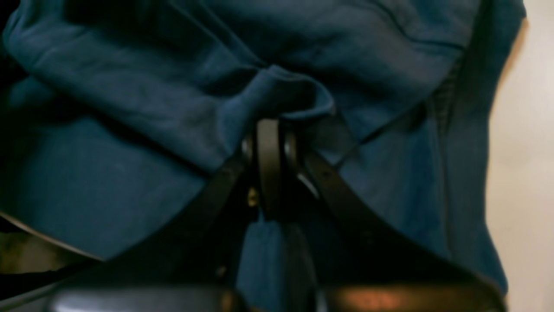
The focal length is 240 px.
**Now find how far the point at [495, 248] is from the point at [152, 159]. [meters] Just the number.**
0.167

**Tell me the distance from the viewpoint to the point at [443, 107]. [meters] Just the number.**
0.110

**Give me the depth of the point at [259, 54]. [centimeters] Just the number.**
10.7

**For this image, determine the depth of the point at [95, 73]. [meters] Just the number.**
0.111

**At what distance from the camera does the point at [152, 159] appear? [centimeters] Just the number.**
11.9

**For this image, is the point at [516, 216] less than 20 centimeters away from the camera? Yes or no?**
Yes

